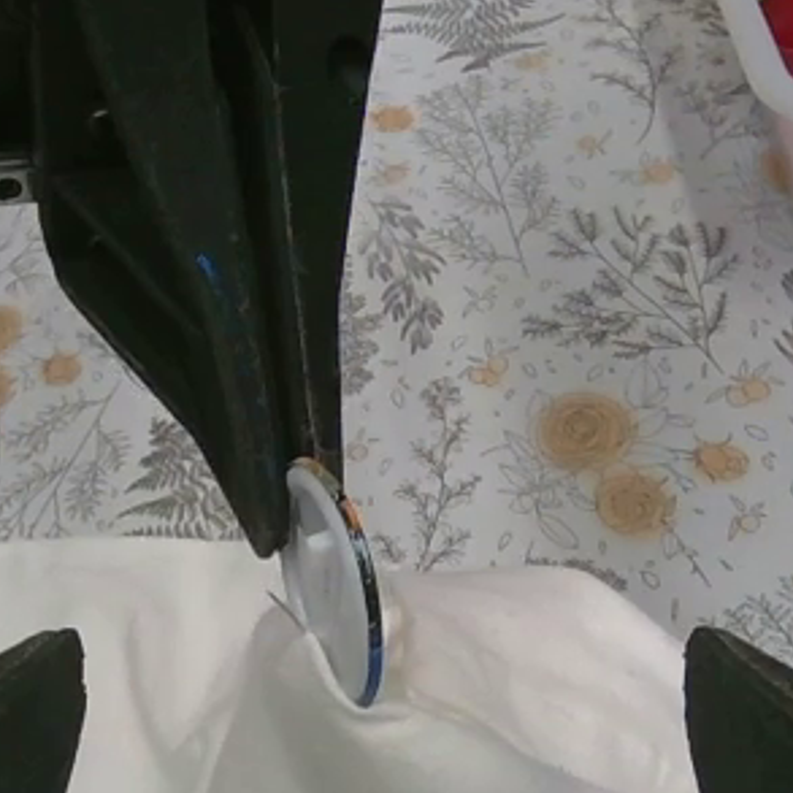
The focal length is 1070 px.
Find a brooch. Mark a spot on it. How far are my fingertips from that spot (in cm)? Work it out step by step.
Where the fingertips would meet: pixel (380, 655), depth ≈ 14.9 cm
Brooch: pixel (331, 591), depth ≈ 17.2 cm
Forward = object depth - fingertip depth = 17.2 - 14.9 = 2.3 cm
Right of the fingertips ≈ -0.8 cm
Down from the fingertips ≈ -0.7 cm
Total distance = √(forward² + right² + down²) = √(2.3² + (-0.8)² + (-0.7)²) = 2.5 cm
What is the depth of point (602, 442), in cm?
42.9
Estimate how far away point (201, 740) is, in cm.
38.6
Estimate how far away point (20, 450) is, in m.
0.483
